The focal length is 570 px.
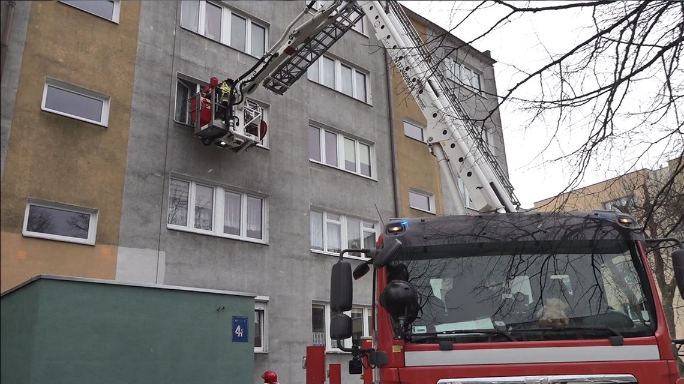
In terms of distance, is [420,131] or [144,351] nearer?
[144,351]

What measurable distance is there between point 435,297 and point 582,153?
2.18 meters

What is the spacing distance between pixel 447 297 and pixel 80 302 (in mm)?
5103

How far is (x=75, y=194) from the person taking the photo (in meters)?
10.8

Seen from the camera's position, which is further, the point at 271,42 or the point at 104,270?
the point at 271,42

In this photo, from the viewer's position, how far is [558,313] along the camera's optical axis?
4.70 m

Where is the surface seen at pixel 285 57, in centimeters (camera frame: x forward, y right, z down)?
(1317, -131, -309)

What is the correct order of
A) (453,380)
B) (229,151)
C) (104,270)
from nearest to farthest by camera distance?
(453,380) < (104,270) < (229,151)

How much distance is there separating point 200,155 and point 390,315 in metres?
9.23

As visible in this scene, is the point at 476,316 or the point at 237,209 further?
the point at 237,209

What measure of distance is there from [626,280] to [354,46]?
14.9 metres

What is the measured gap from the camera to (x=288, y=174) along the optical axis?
14.9 meters

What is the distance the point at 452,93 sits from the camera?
336 inches

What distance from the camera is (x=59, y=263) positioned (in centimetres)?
1028

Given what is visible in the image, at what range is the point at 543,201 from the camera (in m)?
7.13

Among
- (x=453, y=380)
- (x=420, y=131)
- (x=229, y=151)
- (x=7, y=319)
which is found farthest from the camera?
(x=420, y=131)

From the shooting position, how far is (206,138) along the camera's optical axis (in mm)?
13055

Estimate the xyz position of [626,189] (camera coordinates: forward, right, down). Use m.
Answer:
(8.79, 4.38, -0.04)

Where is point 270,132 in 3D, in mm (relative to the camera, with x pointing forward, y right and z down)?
(14938, -1873, -1560)

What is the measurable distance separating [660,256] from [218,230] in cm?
880

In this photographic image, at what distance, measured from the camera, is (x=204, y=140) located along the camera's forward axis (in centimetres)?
1310

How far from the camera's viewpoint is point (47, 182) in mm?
10500

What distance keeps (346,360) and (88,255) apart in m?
7.06
